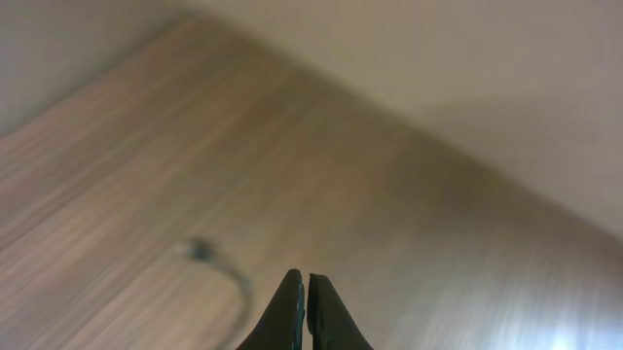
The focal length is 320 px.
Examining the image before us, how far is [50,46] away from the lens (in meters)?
0.375

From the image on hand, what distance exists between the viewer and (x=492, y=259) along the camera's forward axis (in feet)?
1.129

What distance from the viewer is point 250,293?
0.307 m

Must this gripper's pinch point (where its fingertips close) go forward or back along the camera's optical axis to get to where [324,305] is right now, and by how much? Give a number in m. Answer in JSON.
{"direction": "back", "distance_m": 0.023}

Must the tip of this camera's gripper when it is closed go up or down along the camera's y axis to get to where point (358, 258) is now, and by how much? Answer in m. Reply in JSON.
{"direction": "down", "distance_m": 0.054}

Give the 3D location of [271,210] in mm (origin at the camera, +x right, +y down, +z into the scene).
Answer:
(-41, 40, 351)

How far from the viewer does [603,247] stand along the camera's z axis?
361 millimetres

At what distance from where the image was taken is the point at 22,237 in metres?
0.316

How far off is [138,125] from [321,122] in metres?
0.231

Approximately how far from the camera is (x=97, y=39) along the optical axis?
418mm

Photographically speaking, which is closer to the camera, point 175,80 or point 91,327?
point 91,327

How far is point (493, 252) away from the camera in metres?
0.348

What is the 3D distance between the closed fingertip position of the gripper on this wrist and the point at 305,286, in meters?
0.233

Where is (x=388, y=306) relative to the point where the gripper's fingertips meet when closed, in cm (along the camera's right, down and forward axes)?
(8.0, 9.6, 21.6)

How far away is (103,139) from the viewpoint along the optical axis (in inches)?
14.89

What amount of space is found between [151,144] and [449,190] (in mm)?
365

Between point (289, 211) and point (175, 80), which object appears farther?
point (175, 80)

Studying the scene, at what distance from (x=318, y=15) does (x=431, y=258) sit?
0.305 m

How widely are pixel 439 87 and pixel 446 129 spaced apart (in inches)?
2.39

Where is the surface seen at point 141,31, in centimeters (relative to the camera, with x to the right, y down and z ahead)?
(-24.8, -21.3, 46.6)

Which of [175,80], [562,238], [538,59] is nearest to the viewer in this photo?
[538,59]

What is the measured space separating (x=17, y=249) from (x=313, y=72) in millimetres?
394

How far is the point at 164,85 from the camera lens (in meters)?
0.428

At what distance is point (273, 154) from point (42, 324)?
0.273m

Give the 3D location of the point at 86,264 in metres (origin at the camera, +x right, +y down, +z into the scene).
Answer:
(-0.219, 0.089, 0.307)

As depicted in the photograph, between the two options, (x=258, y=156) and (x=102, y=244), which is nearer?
(x=102, y=244)

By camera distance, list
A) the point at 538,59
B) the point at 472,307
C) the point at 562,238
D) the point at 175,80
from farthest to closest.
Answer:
the point at 175,80
the point at 562,238
the point at 472,307
the point at 538,59
